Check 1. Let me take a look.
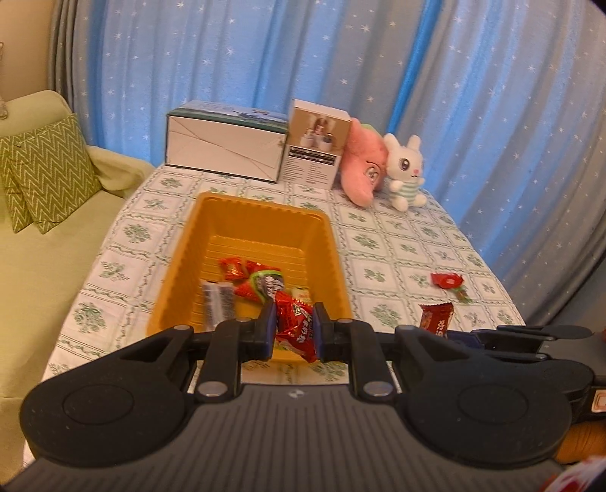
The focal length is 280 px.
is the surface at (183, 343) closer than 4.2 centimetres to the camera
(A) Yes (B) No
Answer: (B)
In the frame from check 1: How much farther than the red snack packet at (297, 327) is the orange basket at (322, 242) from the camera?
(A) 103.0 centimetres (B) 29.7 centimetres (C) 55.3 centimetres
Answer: (B)
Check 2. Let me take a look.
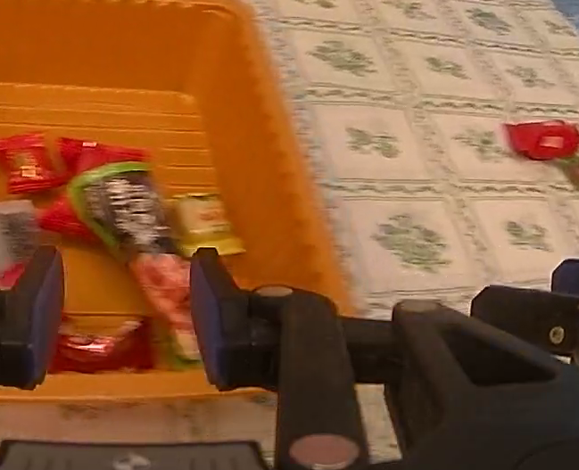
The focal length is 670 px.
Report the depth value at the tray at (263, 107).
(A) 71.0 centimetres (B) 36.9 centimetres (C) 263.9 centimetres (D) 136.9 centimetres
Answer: (B)
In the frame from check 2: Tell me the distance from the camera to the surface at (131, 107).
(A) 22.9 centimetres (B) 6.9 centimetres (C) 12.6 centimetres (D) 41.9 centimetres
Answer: (D)
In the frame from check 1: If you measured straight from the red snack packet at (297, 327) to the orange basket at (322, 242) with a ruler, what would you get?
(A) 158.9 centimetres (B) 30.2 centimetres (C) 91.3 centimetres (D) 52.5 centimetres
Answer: (B)
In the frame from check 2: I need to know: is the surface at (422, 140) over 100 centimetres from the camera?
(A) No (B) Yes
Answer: (A)
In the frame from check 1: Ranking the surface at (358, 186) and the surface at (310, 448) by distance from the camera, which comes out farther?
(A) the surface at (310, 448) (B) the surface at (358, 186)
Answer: (B)
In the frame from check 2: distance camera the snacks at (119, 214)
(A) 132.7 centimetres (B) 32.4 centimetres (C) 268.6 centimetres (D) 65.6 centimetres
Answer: (B)
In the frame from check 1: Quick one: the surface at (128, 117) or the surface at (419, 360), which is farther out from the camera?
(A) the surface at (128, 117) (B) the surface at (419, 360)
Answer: (A)
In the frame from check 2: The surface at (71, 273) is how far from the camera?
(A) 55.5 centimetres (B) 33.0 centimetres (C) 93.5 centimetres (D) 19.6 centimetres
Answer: (B)
